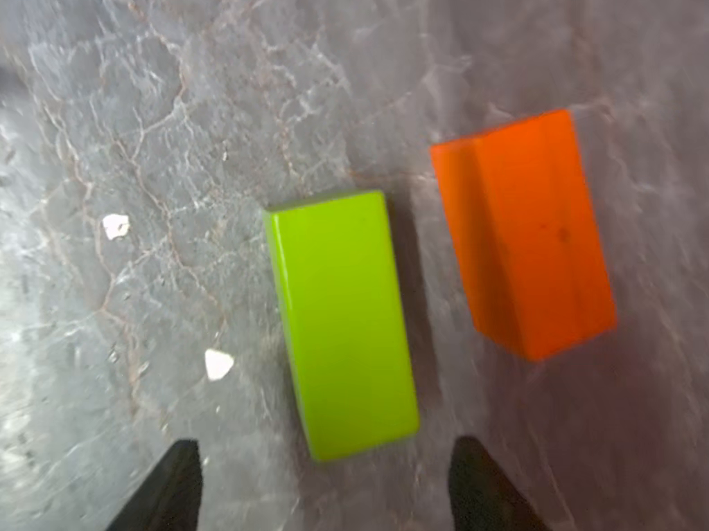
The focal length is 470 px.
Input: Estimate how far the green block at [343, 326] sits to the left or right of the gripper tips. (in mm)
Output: right: 5 mm
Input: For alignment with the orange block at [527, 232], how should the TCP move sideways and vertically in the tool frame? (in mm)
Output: right: 55 mm, then up: 26 mm
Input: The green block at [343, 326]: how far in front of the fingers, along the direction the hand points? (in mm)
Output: approximately 30 mm
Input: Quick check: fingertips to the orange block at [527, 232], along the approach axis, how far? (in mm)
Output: approximately 47 mm
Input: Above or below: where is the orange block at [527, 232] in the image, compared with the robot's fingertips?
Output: above
